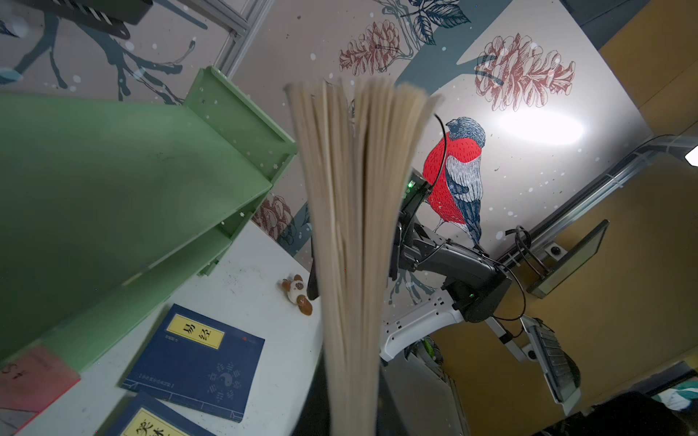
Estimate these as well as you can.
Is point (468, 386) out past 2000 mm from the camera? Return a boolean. false
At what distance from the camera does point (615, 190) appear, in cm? 70.4
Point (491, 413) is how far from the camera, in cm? 105.3
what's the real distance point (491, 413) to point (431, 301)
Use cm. 91.9
